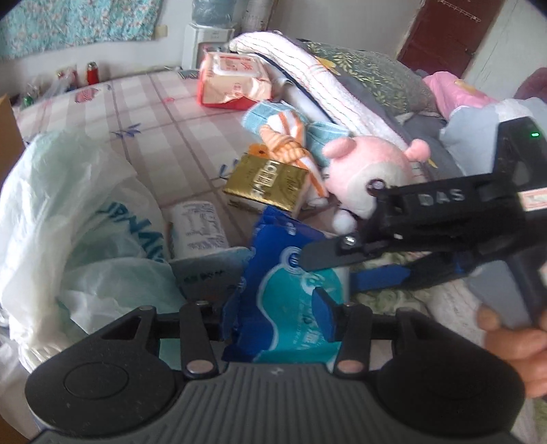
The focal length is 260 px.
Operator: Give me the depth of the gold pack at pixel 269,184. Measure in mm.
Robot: 247 millimeters
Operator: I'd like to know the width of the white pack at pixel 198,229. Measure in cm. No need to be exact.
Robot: 4 centimeters
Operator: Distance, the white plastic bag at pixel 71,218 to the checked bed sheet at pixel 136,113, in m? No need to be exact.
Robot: 0.31 meters
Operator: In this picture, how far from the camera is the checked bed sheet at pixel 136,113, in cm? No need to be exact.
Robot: 32 centimeters
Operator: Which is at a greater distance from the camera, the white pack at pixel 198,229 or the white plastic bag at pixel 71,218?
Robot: the white pack
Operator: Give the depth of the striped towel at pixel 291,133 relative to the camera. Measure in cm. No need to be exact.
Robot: 30 centimeters
